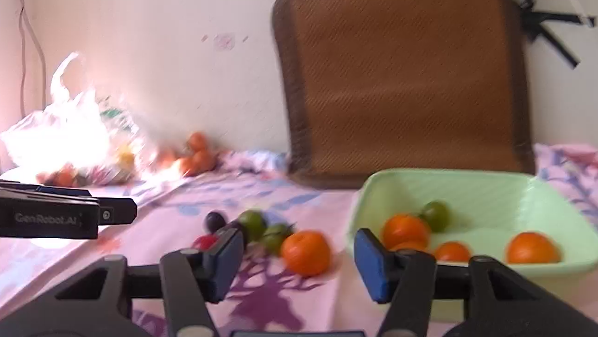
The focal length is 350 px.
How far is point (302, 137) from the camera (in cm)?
53.6
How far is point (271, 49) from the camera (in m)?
0.527
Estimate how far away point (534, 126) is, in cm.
44.8
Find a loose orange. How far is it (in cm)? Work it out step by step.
Position in the image: (306, 252)
Opposite edges: (280, 258), (333, 249)
Apparent span = √((333 - 280)² + (258 - 249)²) = 54 px
True span ≈ 3.8 cm
Distance = focal length · true span / apparent span = 350 · 3.8 / 54 = 24.6 cm
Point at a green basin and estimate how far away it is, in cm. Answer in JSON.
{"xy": [555, 203], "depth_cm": 21.5}
